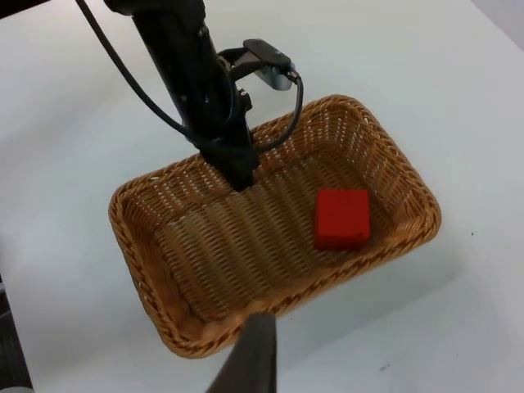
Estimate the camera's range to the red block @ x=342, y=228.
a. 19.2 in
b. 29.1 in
a
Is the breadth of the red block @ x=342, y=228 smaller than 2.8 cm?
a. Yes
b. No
b
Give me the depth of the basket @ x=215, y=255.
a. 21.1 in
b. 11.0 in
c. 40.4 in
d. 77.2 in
a
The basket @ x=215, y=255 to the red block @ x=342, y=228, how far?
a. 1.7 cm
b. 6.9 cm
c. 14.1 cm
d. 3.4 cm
c
